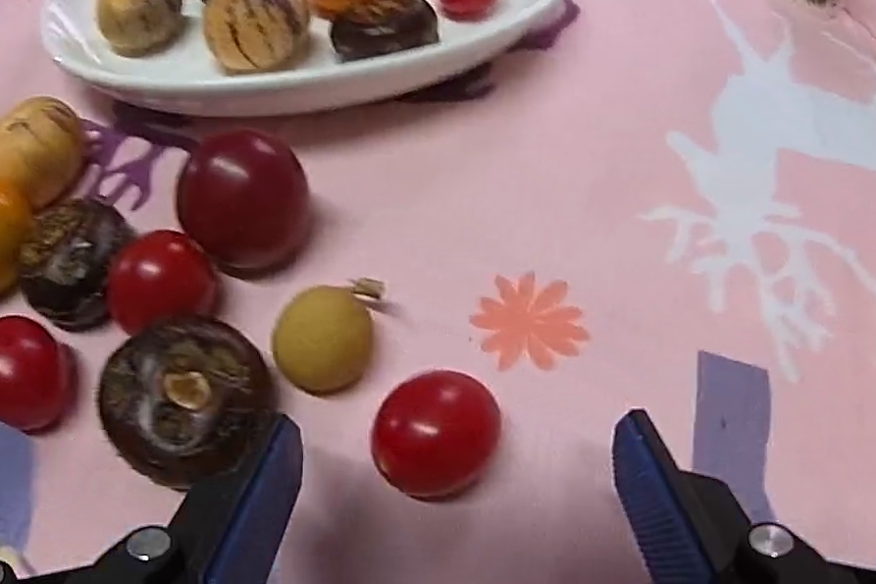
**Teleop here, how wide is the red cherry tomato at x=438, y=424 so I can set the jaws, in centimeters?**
2.7

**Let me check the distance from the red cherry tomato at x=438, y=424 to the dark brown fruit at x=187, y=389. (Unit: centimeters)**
5.9

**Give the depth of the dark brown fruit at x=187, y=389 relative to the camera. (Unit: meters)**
0.128

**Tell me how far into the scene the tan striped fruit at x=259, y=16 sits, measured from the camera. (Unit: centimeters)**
19.7

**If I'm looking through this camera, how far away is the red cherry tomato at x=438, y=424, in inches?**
5.0

